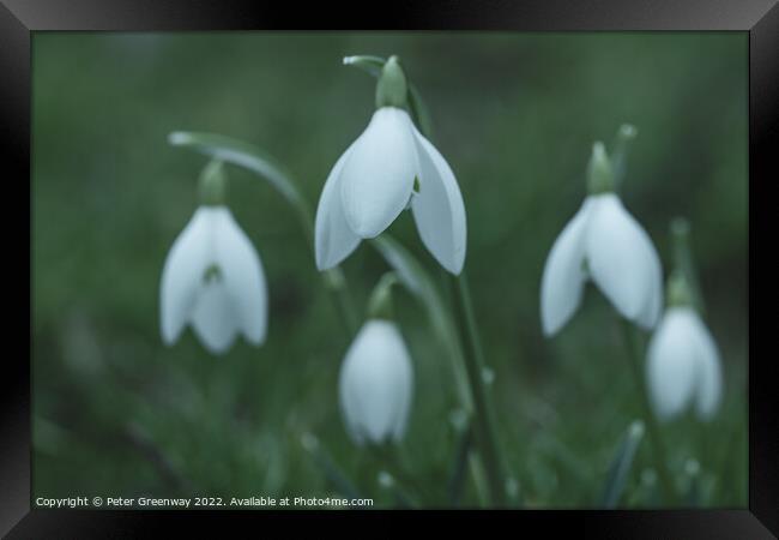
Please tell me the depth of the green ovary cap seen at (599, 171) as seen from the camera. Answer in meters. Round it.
roughly 0.25 m
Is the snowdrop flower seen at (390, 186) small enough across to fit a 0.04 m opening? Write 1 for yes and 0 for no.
1
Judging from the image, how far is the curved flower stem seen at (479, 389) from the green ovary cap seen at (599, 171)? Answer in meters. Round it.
roughly 0.04 m
